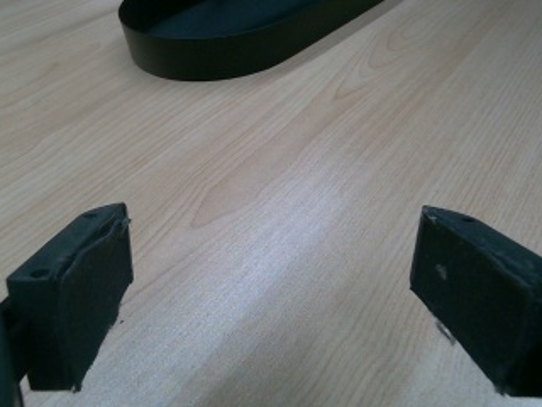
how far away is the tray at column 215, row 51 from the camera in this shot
24.4 centimetres

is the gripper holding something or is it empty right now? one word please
empty

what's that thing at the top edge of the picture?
a dark tray with a rounded end

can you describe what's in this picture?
it's a close-up view of a light wood-grain surface with a soft patch of glare in the middle. two dark gripper fingers come in from the left and right sides, with nothing between them. a dark, shallow container with a rounded end is partly visible at the top.

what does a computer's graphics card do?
it processes and renders the images that get shown on the screen.

